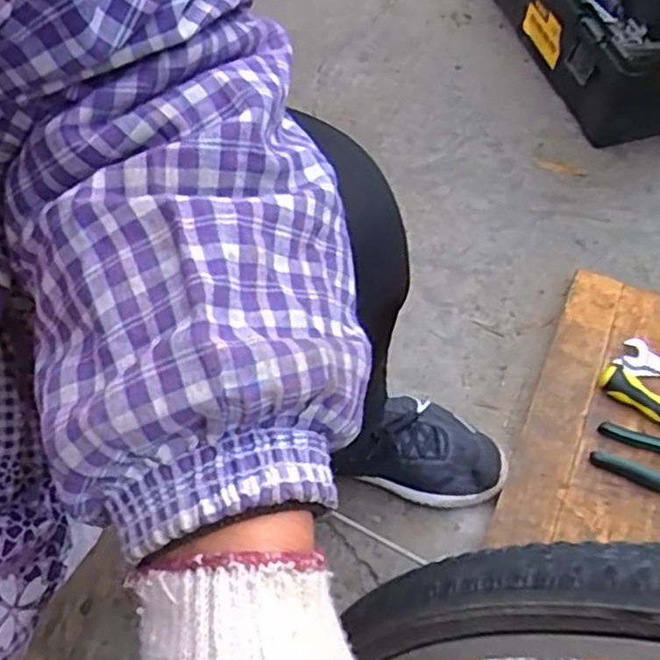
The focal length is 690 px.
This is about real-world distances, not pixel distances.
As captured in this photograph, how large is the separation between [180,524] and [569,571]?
14.3 cm

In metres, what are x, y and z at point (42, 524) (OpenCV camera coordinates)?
(-0.153, 0.103, 0.374)

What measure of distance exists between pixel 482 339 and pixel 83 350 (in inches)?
26.74

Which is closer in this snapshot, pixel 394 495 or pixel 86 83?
pixel 86 83

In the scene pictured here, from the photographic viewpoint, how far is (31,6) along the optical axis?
21.0 centimetres

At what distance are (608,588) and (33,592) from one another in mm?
307

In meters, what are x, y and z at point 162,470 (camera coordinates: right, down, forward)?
(-0.053, 0.044, 0.219)

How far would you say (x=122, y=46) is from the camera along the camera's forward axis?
230 mm

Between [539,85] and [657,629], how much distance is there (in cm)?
99.5

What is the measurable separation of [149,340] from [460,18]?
3.739 feet

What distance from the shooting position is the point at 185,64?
9.68 inches

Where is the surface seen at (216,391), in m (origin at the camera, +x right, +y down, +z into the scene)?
(-0.033, 0.018, 0.202)

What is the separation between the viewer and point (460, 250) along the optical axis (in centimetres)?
91.7

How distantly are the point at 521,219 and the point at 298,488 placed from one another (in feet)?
2.674

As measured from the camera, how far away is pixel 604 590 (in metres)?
0.242

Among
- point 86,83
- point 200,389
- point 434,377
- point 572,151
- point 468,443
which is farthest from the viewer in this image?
point 572,151

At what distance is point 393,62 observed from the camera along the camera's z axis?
1107mm

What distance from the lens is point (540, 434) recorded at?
2.515 ft

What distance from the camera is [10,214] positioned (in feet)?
0.871

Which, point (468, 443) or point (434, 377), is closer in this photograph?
point (468, 443)

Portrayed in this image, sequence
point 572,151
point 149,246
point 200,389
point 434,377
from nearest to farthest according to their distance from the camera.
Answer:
point 200,389, point 149,246, point 434,377, point 572,151

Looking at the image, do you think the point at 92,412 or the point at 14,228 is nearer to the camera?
the point at 92,412

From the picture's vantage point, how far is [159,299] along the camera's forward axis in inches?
8.55
